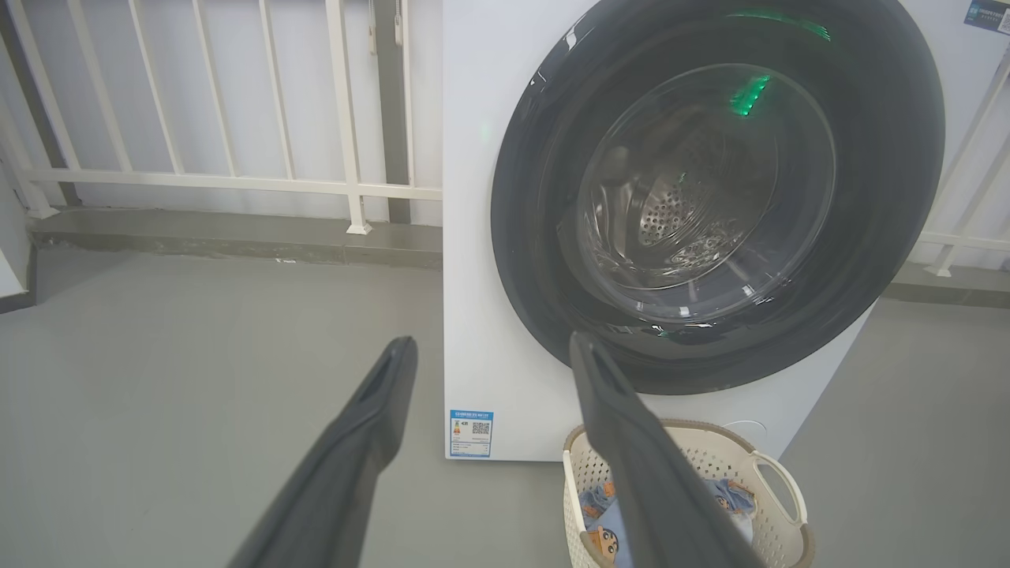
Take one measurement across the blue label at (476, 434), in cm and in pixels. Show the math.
Real size: about 6.6 cm
Opposite edges: (448, 433), (492, 436)
Size in pixels = sqrt((492 - 448)^2 + (436 - 433)^2) = 44 px
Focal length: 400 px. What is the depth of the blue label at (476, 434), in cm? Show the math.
Depth = focal length * real size / size in pixels = 400 * 6.6 / 44 = 60.0 cm
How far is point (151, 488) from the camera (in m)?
0.556
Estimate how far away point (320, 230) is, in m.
1.238
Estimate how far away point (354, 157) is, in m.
1.100
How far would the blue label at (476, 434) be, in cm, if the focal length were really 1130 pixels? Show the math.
Depth = focal length * real size / size in pixels = 1130 * 6.6 / 44 = 169.5 cm
